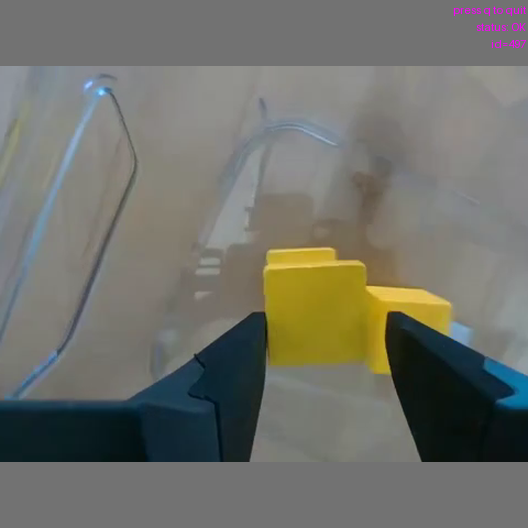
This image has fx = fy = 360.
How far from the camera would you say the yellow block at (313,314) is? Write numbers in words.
Five inches.
